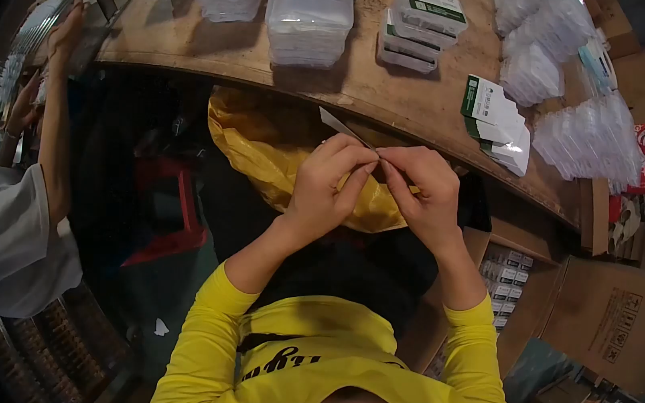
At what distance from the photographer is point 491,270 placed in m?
0.660

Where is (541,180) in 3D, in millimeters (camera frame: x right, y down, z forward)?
(416, -41, 330)

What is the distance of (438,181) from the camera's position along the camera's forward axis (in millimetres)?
191

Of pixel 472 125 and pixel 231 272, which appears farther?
pixel 472 125

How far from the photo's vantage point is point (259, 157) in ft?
1.291

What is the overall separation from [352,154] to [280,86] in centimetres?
15.7

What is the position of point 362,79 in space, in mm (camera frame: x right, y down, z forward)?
(52, -161, 294)

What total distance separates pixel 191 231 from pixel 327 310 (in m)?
0.647

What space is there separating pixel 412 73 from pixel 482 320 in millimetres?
361

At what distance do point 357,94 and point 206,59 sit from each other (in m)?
0.213

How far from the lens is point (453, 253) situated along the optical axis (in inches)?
8.71

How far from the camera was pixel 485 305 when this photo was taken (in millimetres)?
256

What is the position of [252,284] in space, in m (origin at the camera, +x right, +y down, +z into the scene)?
(-0.078, 0.092, 0.257)

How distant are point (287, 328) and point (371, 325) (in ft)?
0.439

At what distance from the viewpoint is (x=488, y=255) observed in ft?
2.306

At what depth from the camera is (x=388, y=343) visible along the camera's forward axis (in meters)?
0.369

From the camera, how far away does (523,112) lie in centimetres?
32.4

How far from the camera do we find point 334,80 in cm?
29.1

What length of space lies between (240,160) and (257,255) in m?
0.206
